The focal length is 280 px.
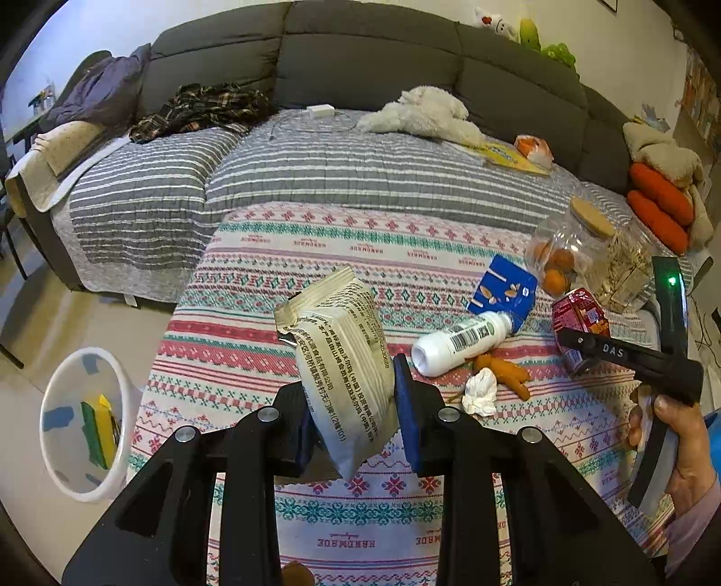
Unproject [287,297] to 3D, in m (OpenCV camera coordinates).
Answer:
(-0.076, 0.003, 0.281)

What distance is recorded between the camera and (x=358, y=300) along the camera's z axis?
10.6 cm

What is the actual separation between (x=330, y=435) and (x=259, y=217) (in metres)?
0.339

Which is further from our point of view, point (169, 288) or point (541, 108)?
point (541, 108)

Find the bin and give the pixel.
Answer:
(86, 424)

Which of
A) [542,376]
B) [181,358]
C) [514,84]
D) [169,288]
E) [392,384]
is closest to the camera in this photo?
[392,384]

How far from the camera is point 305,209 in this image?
37.0 centimetres

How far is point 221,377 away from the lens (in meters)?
0.215

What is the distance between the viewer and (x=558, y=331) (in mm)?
237

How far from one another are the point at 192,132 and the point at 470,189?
62.3 cm

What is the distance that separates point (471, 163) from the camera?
17.36 inches

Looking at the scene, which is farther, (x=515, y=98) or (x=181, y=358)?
(x=515, y=98)

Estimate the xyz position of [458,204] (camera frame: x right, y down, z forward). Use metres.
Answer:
(0.156, -0.143, 0.408)

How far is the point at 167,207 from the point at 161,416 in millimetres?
367

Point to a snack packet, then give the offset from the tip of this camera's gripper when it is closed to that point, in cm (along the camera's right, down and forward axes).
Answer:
(347, 361), offset (-0.4, -1.3, -4.2)

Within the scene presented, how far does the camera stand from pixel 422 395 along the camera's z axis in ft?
0.290

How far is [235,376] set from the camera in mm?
218

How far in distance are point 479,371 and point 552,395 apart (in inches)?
3.93

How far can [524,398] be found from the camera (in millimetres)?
225
